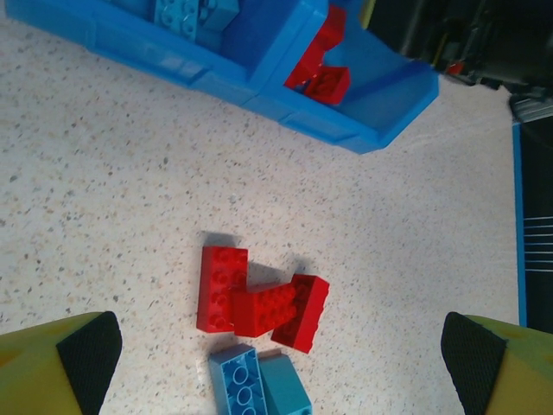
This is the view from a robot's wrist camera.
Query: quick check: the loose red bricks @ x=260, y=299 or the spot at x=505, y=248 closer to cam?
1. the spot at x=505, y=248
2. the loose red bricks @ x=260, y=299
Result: 2.
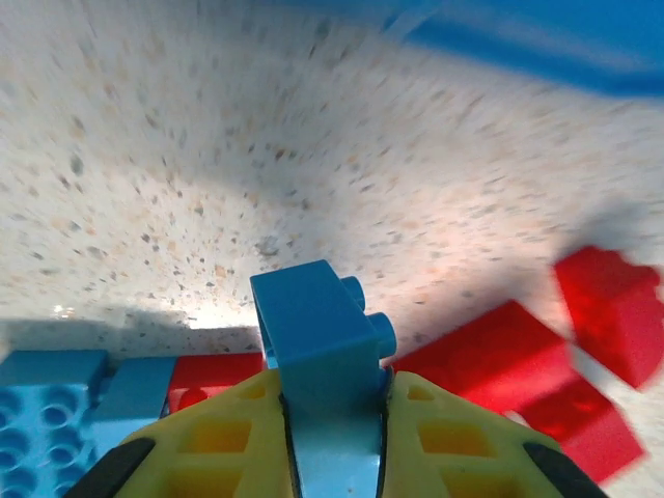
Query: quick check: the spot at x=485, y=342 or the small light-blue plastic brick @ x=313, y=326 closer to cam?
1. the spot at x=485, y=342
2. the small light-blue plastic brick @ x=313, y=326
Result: 2.
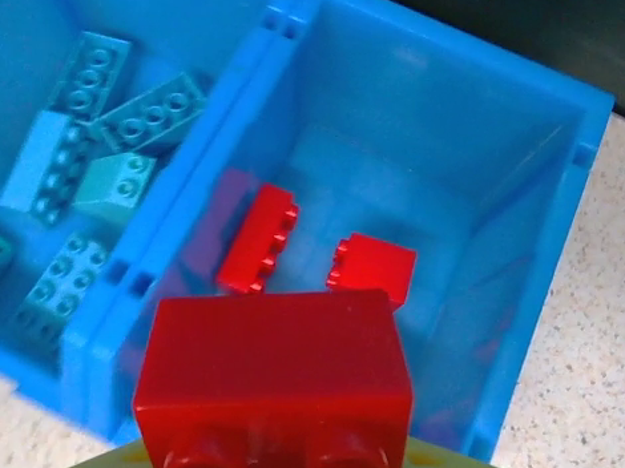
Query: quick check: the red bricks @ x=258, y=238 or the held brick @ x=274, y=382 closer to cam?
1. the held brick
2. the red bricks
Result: 1.
